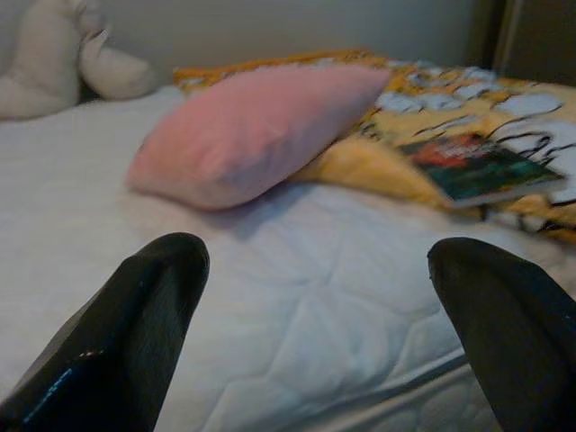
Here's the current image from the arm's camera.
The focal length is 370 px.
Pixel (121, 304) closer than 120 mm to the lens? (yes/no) Yes.
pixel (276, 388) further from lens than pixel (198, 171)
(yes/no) No.
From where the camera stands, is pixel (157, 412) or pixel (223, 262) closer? Between pixel (157, 412) and pixel (223, 262), the one more in the foreground is pixel (157, 412).
